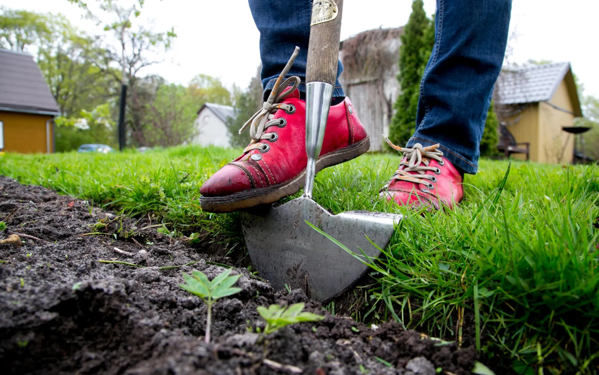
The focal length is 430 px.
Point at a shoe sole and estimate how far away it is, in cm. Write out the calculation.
Location: (281, 187)
Edge pixels: (205, 211), (369, 146)
Apparent span = √((369 - 205)² + (211 - 146)²) = 176 px
Physical span ≈ 23.3 cm
Depth = focal length × physical span / apparent span = 430 × 23.3 / 176 = 56.9 cm
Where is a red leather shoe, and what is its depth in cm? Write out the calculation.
Location: (282, 153)
Edge pixels: (200, 204), (353, 109)
Apparent span = √((353 - 200)² + (204 - 109)²) = 180 px
Physical span ≈ 25.6 cm
Depth = focal length × physical span / apparent span = 430 × 25.6 / 180 = 61.2 cm
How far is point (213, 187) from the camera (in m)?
0.552
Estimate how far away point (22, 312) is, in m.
0.359
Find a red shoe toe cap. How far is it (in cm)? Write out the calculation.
Location: (226, 182)
Edge pixels: (199, 190), (247, 176)
Apparent span = √((247 - 199)² + (190 - 176)²) = 50 px
Physical span ≈ 6.3 cm
Depth = focal length × physical span / apparent span = 430 × 6.3 / 50 = 54.2 cm
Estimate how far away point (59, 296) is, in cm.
37.7
